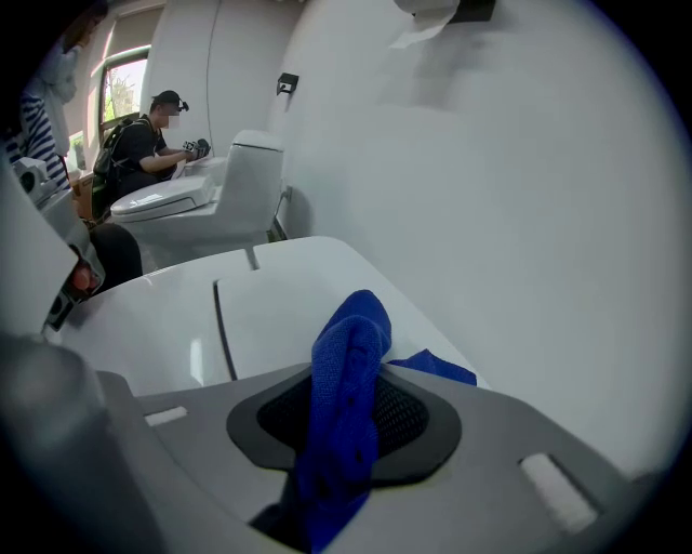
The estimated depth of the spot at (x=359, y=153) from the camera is 370 millimetres.
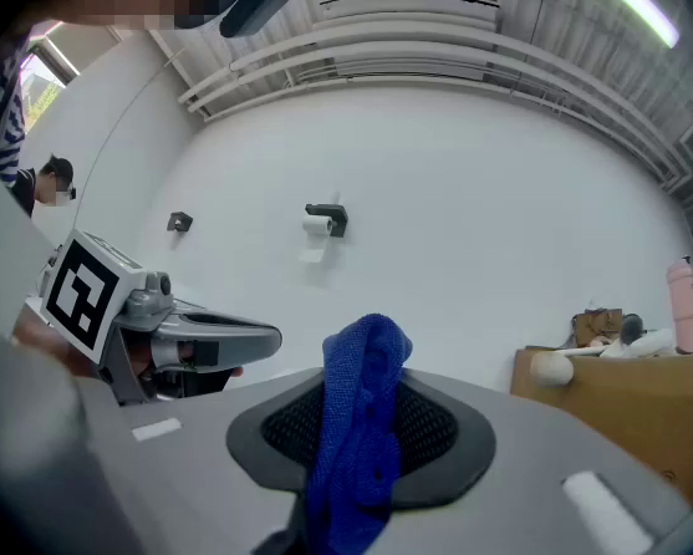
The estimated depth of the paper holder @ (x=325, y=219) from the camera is 711 millimetres.
